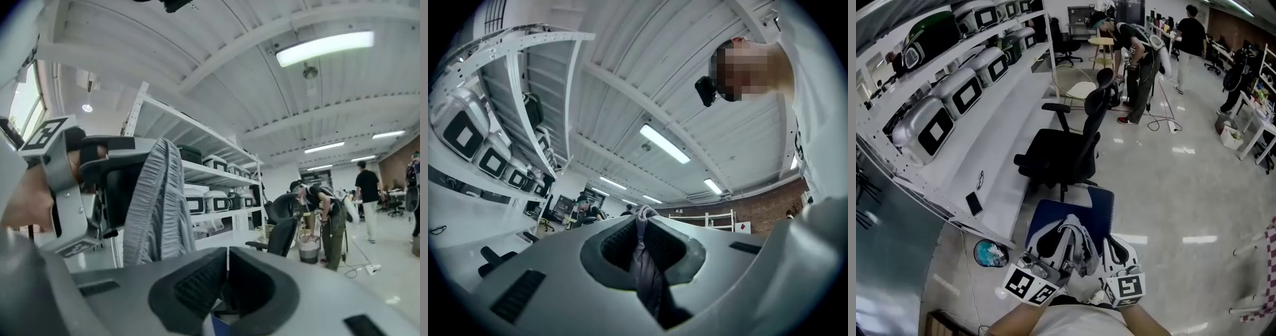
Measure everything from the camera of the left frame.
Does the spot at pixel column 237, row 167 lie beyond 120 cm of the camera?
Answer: Yep
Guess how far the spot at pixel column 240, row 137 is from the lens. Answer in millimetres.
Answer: 3107 mm
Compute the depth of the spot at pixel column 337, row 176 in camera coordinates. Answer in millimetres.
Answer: 3348 mm
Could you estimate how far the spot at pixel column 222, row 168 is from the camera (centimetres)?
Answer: 145.4 cm
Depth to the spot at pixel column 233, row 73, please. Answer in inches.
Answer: 61.5 in
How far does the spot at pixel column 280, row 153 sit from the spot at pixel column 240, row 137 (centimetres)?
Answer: 204.1 cm
